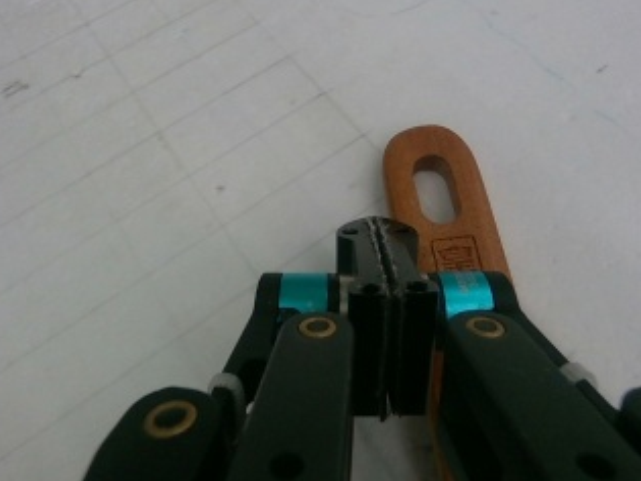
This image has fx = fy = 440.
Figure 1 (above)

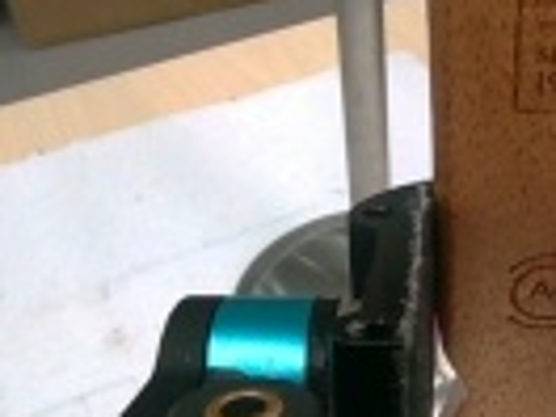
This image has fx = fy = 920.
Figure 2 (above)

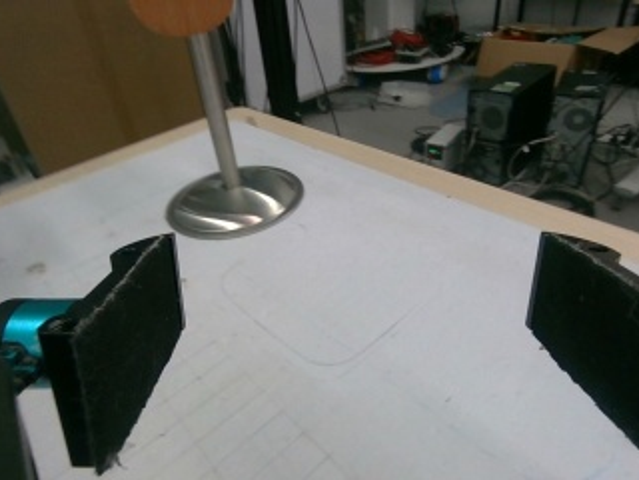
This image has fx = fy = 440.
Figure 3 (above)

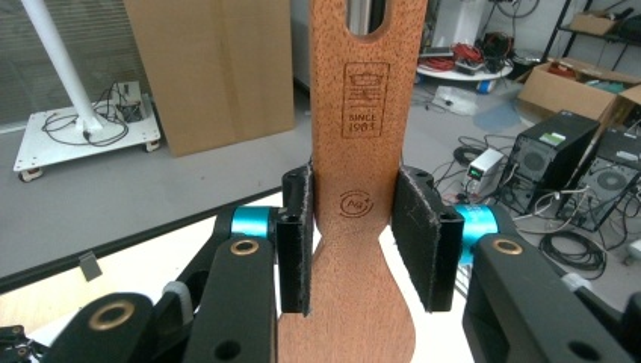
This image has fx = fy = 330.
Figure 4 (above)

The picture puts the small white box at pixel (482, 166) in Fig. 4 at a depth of 1512 mm.
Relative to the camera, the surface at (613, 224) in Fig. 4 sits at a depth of 1447 mm.
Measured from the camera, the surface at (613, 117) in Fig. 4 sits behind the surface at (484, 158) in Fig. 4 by 381 mm.
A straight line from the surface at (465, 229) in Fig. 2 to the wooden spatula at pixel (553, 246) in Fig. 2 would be 9 mm long.
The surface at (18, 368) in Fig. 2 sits 479 mm from the camera.
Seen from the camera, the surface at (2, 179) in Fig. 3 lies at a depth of 1940 mm.
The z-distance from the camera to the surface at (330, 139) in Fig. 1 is 129 mm.
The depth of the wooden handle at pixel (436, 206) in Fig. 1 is 119 mm.
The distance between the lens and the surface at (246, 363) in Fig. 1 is 71 mm.
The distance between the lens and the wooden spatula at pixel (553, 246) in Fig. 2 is 91 mm.
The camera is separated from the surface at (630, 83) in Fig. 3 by 2352 mm.
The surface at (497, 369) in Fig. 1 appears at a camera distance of 59 mm.
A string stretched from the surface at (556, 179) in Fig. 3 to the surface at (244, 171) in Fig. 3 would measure 1481 mm.
